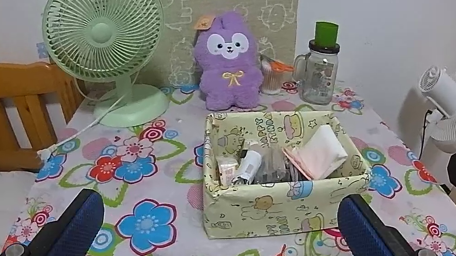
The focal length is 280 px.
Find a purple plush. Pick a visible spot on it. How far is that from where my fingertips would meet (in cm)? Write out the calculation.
Where the fingertips would meet: at (218, 184), depth ≈ 13.1 cm
Purple plush: at (224, 50), depth ≈ 58.9 cm
Ahead = object depth - fingertip depth = 58.9 - 13.1 = 45.8 cm
Right of the fingertips ≈ 1.3 cm
Down from the fingertips ≈ -16.4 cm
Total distance = √(ahead² + right² + down²) = √(45.8² + 1.3² + (-16.4)²) = 48.7 cm
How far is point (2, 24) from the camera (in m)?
0.568
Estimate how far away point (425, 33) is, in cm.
70.2
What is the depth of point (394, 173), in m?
0.415
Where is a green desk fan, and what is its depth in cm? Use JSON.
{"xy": [101, 19], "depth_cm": 40.4}
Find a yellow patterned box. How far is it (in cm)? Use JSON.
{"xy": [283, 207], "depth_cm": 29.2}
